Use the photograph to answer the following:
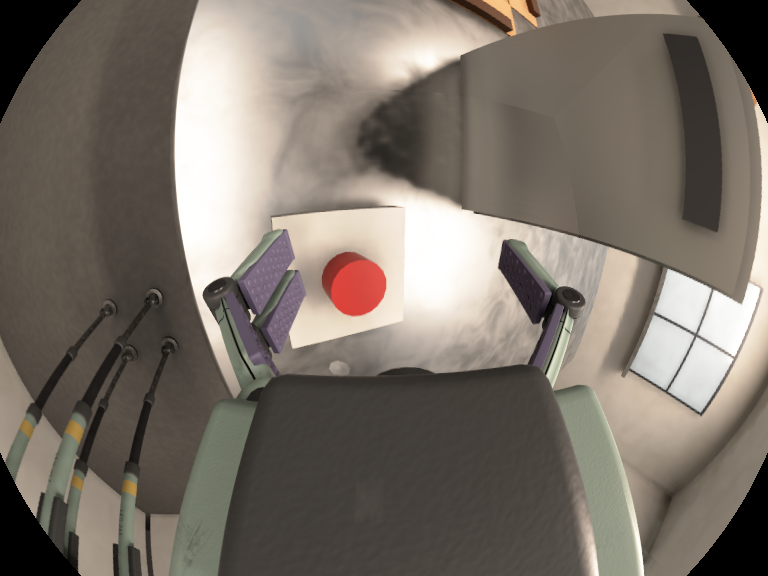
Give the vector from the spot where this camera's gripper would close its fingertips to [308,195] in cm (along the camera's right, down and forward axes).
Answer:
(-7.4, -6.7, 7.3)

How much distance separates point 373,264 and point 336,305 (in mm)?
43

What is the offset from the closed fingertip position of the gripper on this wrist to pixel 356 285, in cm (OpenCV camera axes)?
(-2.9, 1.3, 6.5)

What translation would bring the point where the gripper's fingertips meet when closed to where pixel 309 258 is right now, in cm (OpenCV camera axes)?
(-6.9, -0.9, 6.9)

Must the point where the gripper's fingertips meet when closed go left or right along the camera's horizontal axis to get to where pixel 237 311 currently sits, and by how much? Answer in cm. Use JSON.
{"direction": "left", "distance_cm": 5.5}

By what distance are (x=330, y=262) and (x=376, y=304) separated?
0.052 meters

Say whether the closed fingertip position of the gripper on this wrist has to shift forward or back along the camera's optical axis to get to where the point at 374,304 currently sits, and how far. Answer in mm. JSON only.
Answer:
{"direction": "forward", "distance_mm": 79}

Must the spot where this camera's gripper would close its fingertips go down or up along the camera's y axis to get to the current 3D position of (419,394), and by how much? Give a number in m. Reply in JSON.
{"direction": "down", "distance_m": 0.025}

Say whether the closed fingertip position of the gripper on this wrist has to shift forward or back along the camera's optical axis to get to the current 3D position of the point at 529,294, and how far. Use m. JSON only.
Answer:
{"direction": "back", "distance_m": 0.032}

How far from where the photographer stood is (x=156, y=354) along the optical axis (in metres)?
0.869

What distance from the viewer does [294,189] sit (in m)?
0.197

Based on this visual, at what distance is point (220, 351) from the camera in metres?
0.211

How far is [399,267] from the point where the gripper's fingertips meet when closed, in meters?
0.115

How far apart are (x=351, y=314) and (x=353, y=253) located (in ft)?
0.169

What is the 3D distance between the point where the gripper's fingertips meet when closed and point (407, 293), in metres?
0.166

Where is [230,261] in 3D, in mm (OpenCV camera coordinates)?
(-134, -23, 191)

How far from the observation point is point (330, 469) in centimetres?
1.6

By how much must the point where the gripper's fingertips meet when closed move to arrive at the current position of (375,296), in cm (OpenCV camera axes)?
(-1.5, 2.2, 7.7)

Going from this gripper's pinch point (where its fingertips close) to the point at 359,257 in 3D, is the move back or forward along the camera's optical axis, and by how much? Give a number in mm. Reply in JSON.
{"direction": "forward", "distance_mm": 68}

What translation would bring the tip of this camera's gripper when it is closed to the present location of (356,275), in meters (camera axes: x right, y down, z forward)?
(-0.029, 0.005, 0.062)
